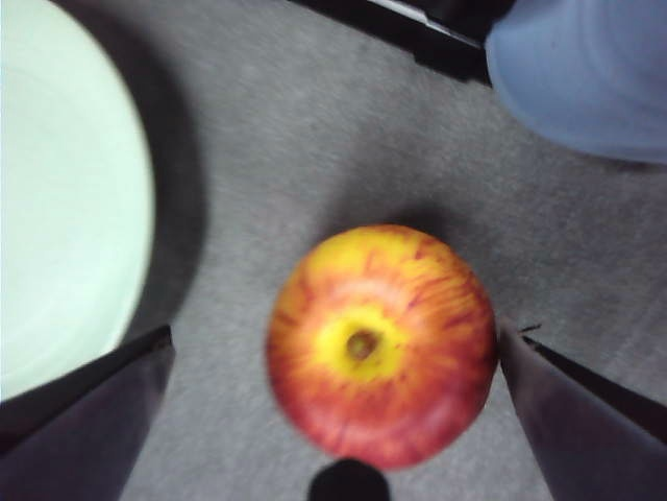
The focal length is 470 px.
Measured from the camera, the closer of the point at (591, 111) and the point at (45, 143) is the point at (591, 111).
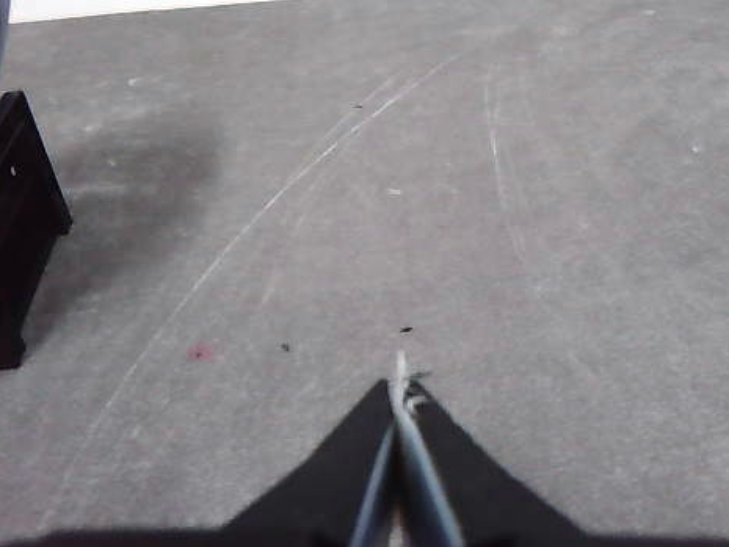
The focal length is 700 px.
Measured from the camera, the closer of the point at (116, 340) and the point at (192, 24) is the point at (116, 340).
